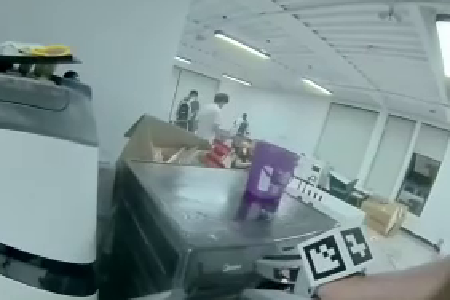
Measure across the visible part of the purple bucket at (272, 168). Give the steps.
Real span ≈ 14.2 cm
Edges: (251, 166), (290, 181)
Apparent span = √((290 - 251)² + (181 - 166)²) = 42 px
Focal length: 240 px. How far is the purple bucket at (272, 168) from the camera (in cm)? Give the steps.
Depth = focal length × real span / apparent span = 240 × 14.2 / 42 = 81.1 cm
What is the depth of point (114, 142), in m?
1.639
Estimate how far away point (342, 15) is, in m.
2.346
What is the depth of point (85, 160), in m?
0.441
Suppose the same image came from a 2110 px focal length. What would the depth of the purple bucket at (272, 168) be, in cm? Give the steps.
Depth = focal length × real span / apparent span = 2110 × 14.2 / 42 = 713.4 cm
